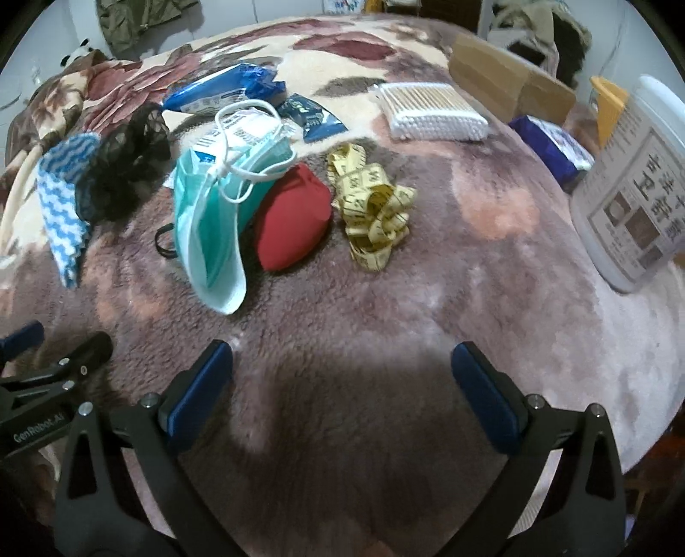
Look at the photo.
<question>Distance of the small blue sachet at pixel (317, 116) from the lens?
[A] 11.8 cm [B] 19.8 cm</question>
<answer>[B] 19.8 cm</answer>
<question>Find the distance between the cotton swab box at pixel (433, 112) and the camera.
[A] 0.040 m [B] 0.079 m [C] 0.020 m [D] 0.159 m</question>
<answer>[D] 0.159 m</answer>
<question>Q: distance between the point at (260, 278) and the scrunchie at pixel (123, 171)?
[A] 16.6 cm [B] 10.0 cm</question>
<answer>[A] 16.6 cm</answer>
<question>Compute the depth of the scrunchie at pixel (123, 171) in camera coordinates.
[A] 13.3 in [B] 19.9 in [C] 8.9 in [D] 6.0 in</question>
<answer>[D] 6.0 in</answer>
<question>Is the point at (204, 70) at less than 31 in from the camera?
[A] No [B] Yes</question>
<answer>[B] Yes</answer>
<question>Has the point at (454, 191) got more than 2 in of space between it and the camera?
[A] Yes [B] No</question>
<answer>[A] Yes</answer>
